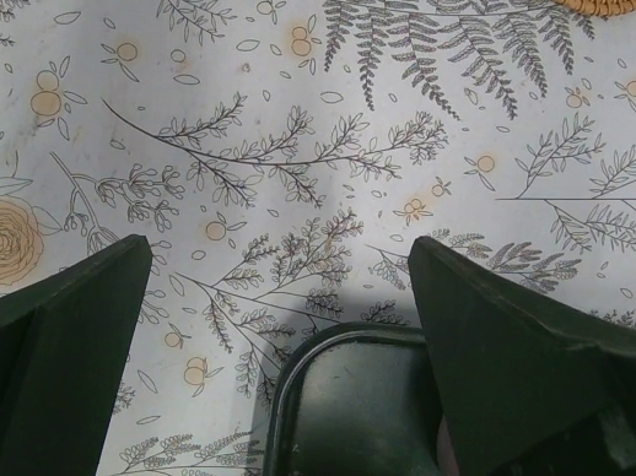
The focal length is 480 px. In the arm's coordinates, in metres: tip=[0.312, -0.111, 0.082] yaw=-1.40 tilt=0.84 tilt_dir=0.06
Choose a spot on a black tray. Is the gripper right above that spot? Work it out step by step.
Black tray: at (356, 411)
Spot straight below the gripper: (261, 221)
Gap right in the image ≈ 0.046 m
Gap up in the image ≈ -0.093 m
Image right, in the arm's axes = (cos(yaw), sin(yaw)) = (cos(-1.40), sin(-1.40)) = (0.170, -0.985)
Image up, in the arm's axes = (-sin(yaw), cos(yaw)) = (0.985, 0.170)
Move = gap right * image right + gap up * image up = 0.046 * (0.170, -0.985) + (-0.093) * (0.985, 0.170) = (-0.084, -0.061) m
New position = tip + move = (0.312, -0.111) + (-0.084, -0.061) = (0.228, -0.172) m
Distance to move = sqrt((-0.084)^2 + (-0.061)^2) = 0.104 m
Lined up (within 0.02 m)? 0.104 >= 0.02, so no
